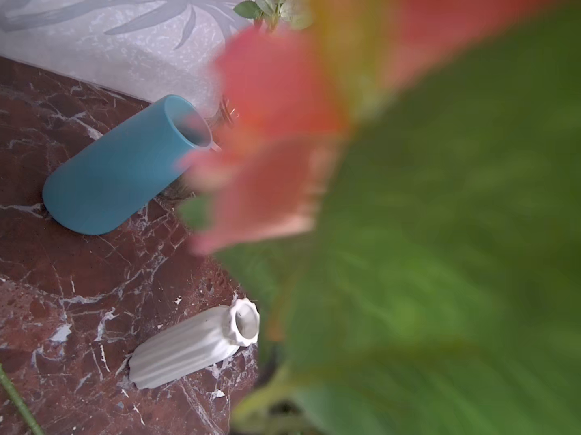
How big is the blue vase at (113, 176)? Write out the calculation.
Actual span ≈ 21.9 cm
Opposite edges: (57, 221), (195, 112)
Apparent span = sqrt((195 - 57)^2 + (221 - 112)^2) = 176 px
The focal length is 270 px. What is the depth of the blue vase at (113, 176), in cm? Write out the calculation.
Depth = focal length * actual span / apparent span = 270 * 21.9 / 176 = 33.6 cm
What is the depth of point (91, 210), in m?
0.345
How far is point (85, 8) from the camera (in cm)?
40.6
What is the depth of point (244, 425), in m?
0.062
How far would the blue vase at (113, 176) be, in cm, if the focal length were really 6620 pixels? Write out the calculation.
Depth = focal length * actual span / apparent span = 6620 * 21.9 / 176 = 823.7 cm
